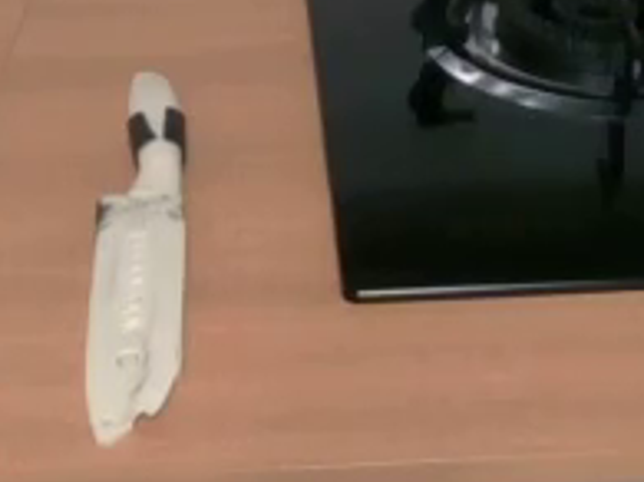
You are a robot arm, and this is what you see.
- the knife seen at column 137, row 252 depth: 488 mm
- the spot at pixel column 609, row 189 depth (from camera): 549 mm
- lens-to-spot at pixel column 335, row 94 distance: 617 mm
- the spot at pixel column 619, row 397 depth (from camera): 442 mm
